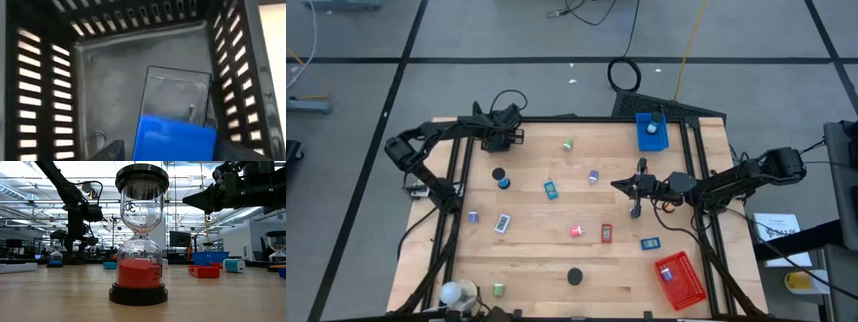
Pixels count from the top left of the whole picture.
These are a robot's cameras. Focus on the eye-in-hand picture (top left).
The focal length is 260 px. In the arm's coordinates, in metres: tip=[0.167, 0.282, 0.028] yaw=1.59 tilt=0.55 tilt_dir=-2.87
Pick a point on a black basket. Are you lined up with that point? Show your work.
Black basket: at (42, 101)
Spot straight below the gripper: (170, 148)
Error right in the image ≈ -0.068 m
Error up in the image ≈ 0.024 m
Image right, in the arm's axes = (cos(yaw), sin(yaw)) = (cos(1.59), sin(1.59)) = (-0.019, 1.000)
Image up, in the arm's axes = (-sin(yaw), cos(yaw)) = (-1.000, -0.019)
Move = error right * image right + error up * image up = -0.068 * (-0.019, 1.000) + 0.024 * (-1.000, -0.019) = (-0.023, -0.068) m
Target = tip + move = (0.167, 0.282) + (-0.023, -0.068) = (0.144, 0.214) m
Distance to move = sqrt((-0.023)^2 + (-0.068)^2) = 0.072 m
Lined up (within 0.02 m)? 0.072 >= 0.02, so no
